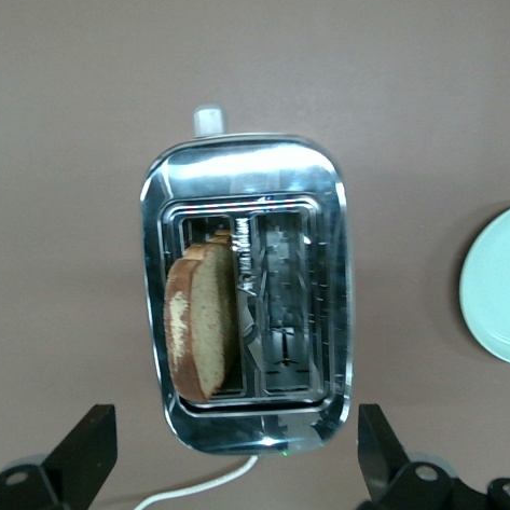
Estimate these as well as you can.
(1) If the hand keeps moving straight where it points, how far until the fingertips are level with the toaster at 272,189?
Solution: 13.8 centimeters
(2) To center the toaster at 272,189 on the gripper's axis, what sideways and vertical motion is required?
Solution: 1.6 centimeters right; 9.7 centimeters up
(3) How far into the scene is the bread slice at 202,334, counting from the camera?
Solution: 28.2 centimeters
(4) Sideways distance, fingertips to the bread slice at 202,334?
Solution: 3.2 centimeters left
